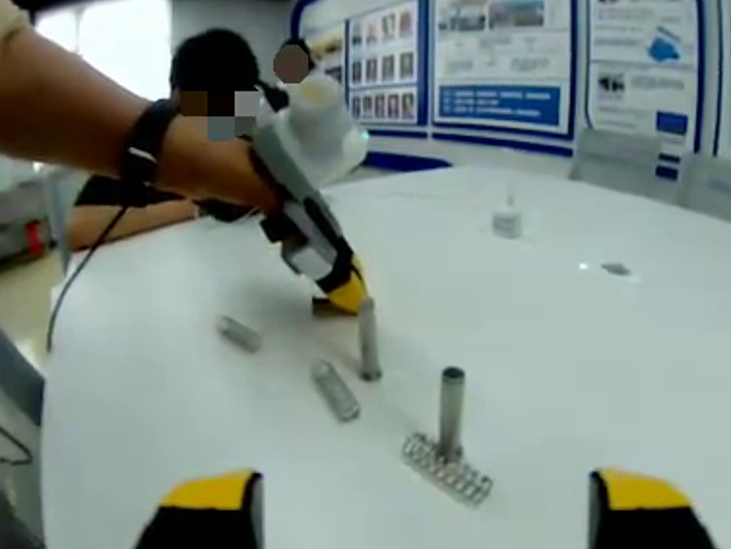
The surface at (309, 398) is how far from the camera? I'd estimate 26.4cm.
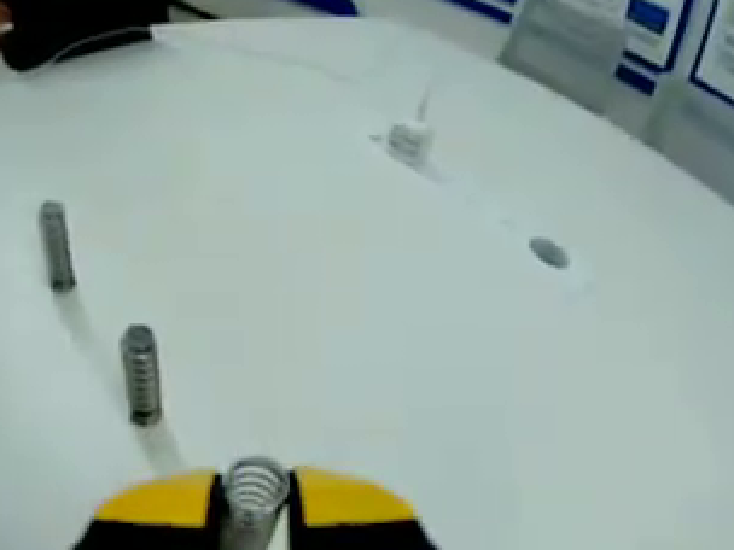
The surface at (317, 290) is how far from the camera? I'd estimate 31.5cm.
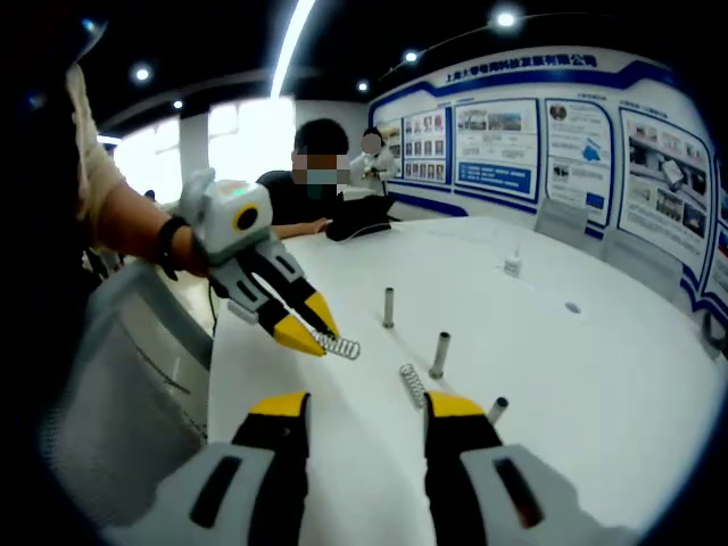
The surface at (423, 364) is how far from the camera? I'd estimate 26.0cm.
